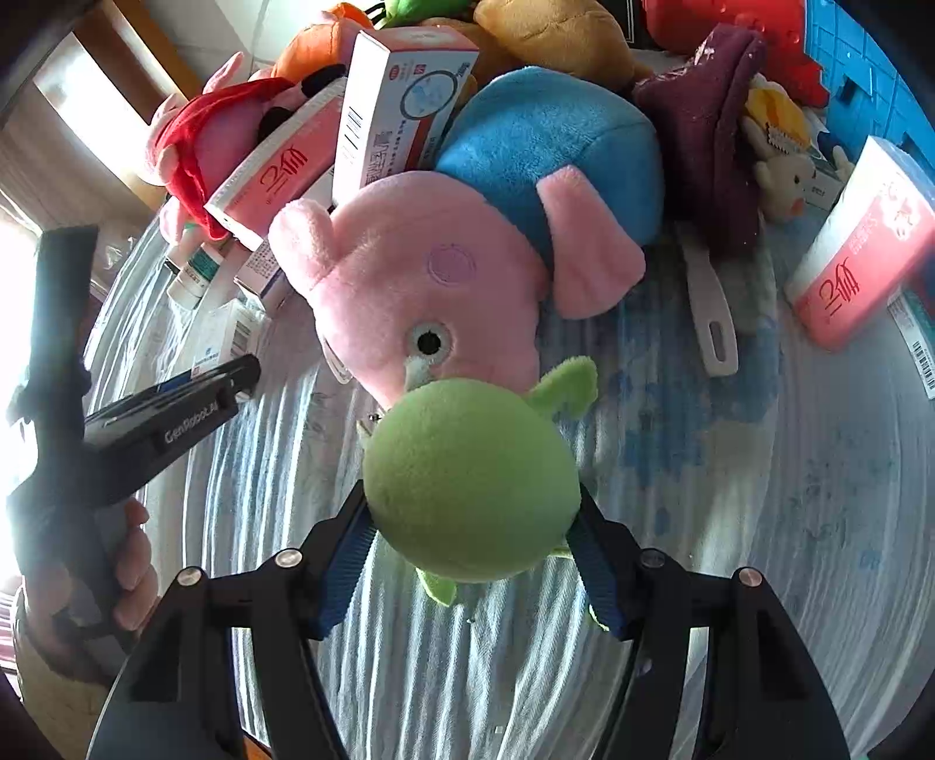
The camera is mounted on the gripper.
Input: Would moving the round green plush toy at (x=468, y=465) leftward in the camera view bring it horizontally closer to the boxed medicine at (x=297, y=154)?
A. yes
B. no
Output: A. yes
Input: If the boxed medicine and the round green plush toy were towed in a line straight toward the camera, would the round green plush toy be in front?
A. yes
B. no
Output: A. yes
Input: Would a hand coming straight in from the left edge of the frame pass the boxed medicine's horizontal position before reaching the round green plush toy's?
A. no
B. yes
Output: B. yes
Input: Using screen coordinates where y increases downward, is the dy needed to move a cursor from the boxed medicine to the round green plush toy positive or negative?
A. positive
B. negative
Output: A. positive
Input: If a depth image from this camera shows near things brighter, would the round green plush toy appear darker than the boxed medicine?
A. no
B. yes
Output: A. no
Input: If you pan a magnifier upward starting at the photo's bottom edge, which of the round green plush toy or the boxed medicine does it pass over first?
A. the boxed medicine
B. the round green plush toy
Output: B. the round green plush toy
